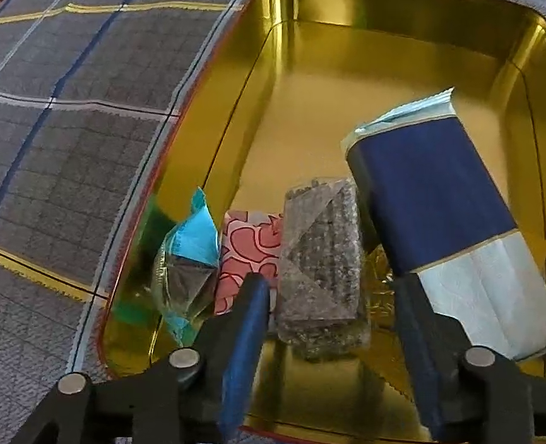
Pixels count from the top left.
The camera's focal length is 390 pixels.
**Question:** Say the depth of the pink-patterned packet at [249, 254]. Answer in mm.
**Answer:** Approx. 147 millimeters

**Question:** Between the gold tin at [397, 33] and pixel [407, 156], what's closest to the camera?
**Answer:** Pixel [407, 156]

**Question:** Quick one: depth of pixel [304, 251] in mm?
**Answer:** Approx. 130 millimeters

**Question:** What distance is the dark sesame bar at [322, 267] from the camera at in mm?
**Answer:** Approx. 125 millimeters

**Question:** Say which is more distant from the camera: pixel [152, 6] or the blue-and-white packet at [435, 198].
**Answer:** Pixel [152, 6]

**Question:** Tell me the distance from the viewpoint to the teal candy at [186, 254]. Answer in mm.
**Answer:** Approx. 140 millimeters

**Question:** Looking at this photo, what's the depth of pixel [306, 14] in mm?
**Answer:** Approx. 228 millimeters

